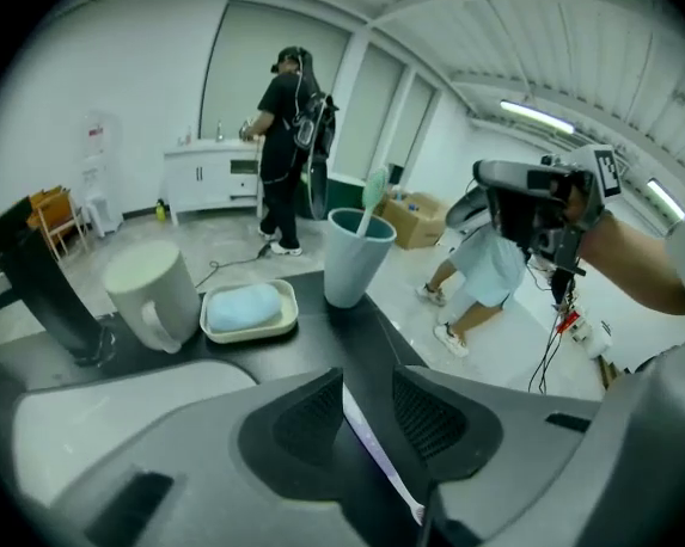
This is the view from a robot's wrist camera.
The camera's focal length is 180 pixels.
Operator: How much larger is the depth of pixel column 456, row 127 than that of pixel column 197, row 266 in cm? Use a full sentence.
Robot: Along the optical axis, pixel column 456, row 127 is offset behind pixel column 197, row 266 by 151 centimeters.
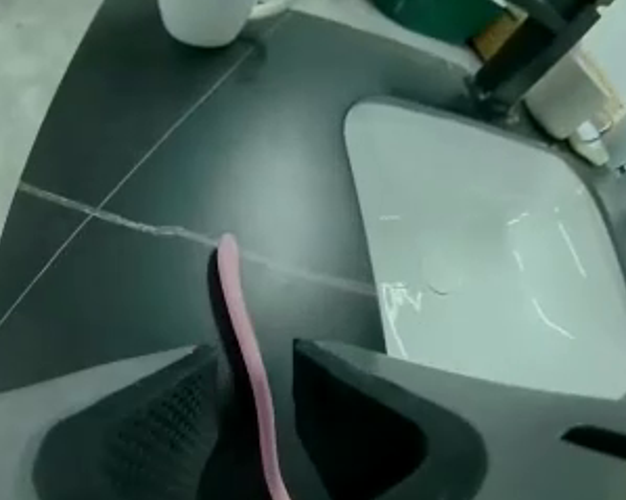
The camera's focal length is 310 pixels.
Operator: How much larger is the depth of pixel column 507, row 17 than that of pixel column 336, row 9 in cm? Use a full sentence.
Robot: Along the optical axis, pixel column 507, row 17 is offset behind pixel column 336, row 9 by 28 centimeters.
